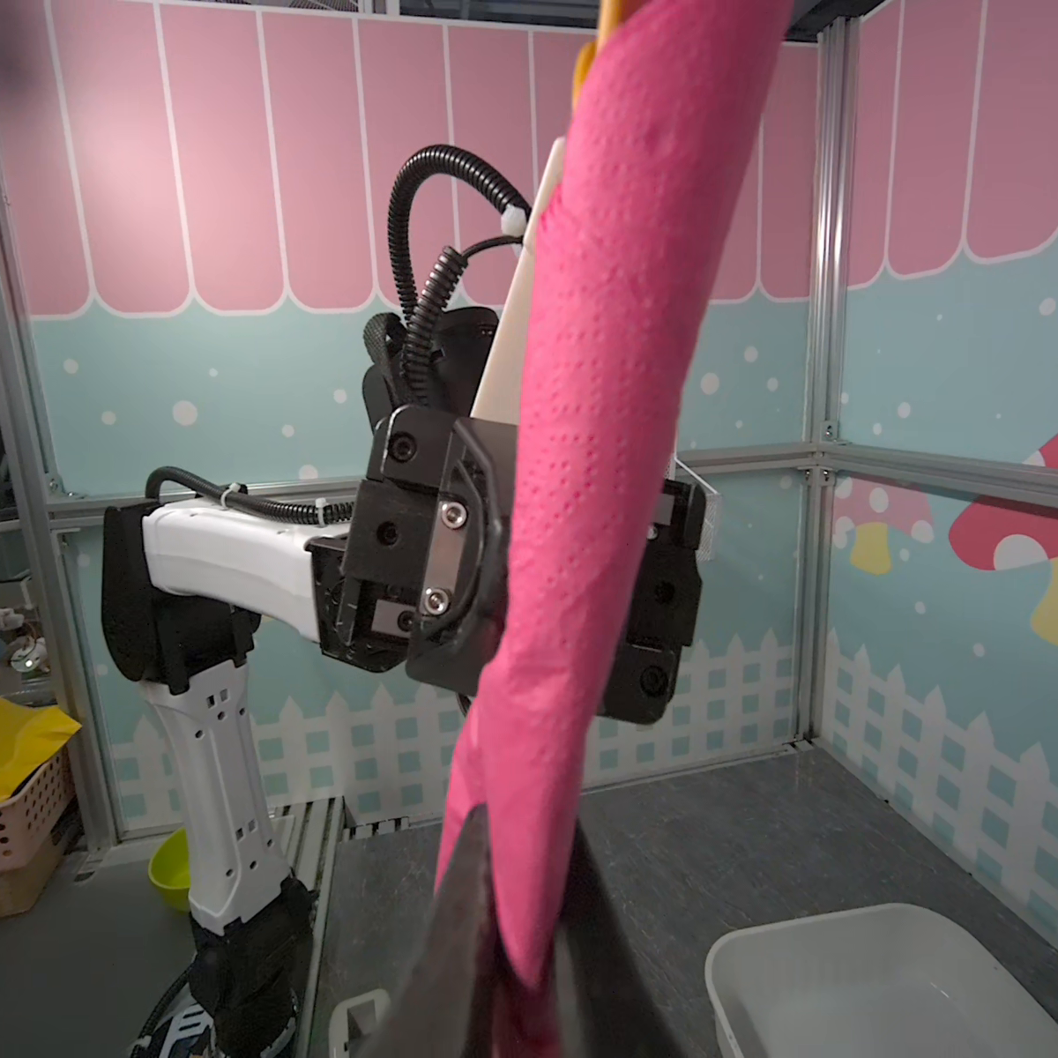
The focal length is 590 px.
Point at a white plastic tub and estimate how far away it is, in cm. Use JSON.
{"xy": [872, 982], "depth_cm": 54.2}
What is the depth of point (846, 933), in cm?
54.0
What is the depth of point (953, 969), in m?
0.520
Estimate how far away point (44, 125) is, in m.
0.636
